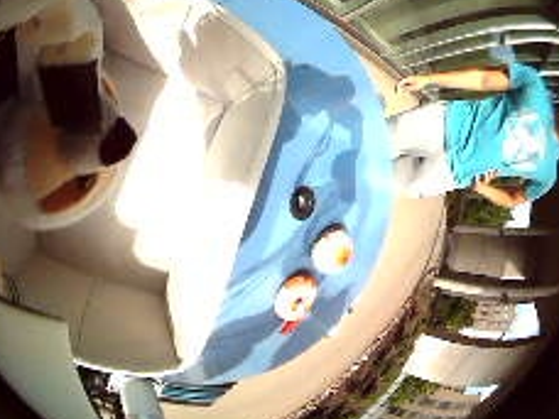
If you measured from the camera, would the surface at <165, 96> or the surface at <398, 199> be closer?

The nearer to the camera, of the surface at <165, 96> and the surface at <398, 199>, is the surface at <165, 96>.

distance the surface at <199, 126> and the surface at <332, 170>
Give it in cm.

A straight line from the surface at <199, 126> to the surface at <332, 170> would be 32.5 centimetres long.

Looking at this photo, is the surface at <199, 126> farther from the camera than the surface at <349, 278>?

No.

Depth estimate for the surface at <177, 128>, please. Give it in cm.

The surface at <177, 128> appears at a camera distance of 21.7 centimetres.

